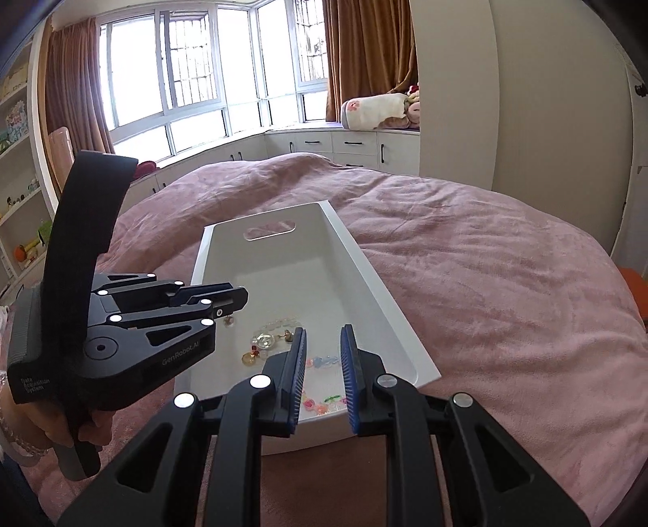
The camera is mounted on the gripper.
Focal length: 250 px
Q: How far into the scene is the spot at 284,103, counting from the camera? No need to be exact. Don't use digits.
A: two hundred thirty-six centimetres
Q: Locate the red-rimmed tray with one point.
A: red-rimmed tray not visible
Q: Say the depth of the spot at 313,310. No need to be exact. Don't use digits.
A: thirty-three centimetres
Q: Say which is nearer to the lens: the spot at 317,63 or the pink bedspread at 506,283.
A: the pink bedspread at 506,283
